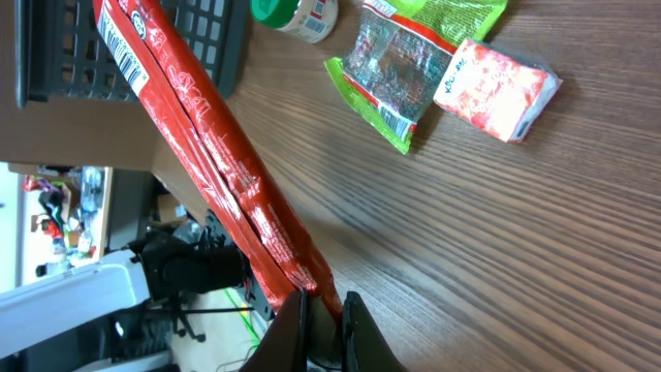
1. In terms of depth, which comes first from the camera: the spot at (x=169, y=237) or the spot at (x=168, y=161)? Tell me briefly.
The spot at (x=169, y=237), it seems.
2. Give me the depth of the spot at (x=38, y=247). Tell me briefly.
It's roughly 204.0 cm from the lens.
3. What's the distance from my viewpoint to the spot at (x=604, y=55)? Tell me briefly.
That's 22.0 cm.
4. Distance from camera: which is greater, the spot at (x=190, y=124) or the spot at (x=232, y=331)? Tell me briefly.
the spot at (x=232, y=331)
